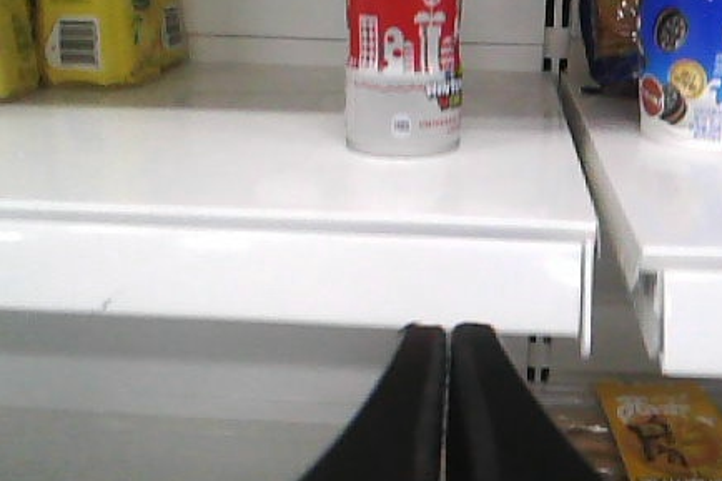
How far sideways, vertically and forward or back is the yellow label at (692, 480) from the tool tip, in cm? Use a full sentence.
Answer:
In gripper coordinates, the offset from the fingertips to the yellow label at (692, 480) is 14.1 centimetres to the right, 25.5 centimetres down and 26.9 centimetres forward.
